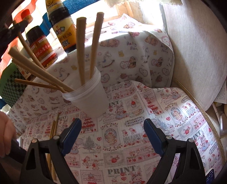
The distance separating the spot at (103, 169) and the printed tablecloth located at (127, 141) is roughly 7.8cm.
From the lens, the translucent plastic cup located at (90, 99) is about 16.9cm away.
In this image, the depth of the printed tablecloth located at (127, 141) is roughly 15.5cm.
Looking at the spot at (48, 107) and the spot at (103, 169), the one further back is the spot at (48, 107).
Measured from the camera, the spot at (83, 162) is 14.1cm away.
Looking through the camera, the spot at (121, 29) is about 19.6cm away.
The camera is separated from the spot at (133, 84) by 24.3cm.
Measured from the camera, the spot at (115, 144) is 15.7cm away.
